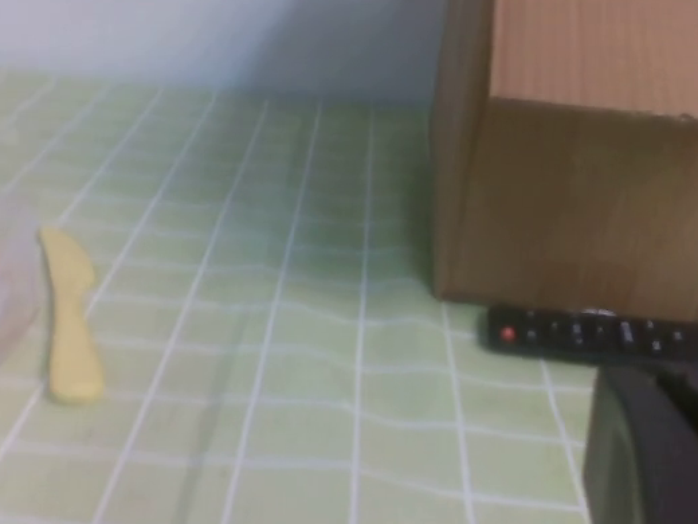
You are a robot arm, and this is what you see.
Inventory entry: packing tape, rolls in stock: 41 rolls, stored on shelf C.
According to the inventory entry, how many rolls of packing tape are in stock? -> The entry records 41 rolls of packing tape in stock.
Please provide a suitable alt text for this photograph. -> Several household objects rest on a surface patterned with a grid of pale lines.
Which one's nearer, the surface at (467, 425) or the surface at (8, 483)? -> the surface at (8, 483)
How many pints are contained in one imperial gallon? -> Eight pints
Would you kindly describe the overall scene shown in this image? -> The image shows a pale green surface marked with a grid of white lines, with a plain, light-coloured background behind it. A large brown box stands on the right with a dark, button-covered device in front of it, while a yellow knife-shaped item lies on the left. Parts of other objects are visible at the left edge and the lower right corner.
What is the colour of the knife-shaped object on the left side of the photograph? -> Pale yellow
Let me know the depth of the black remote at (632, 337). Measure in millimetres. -> 420 mm
The surface at (171, 65) vs the surface at (355, 171), which is nearer the lens? -> the surface at (355, 171)
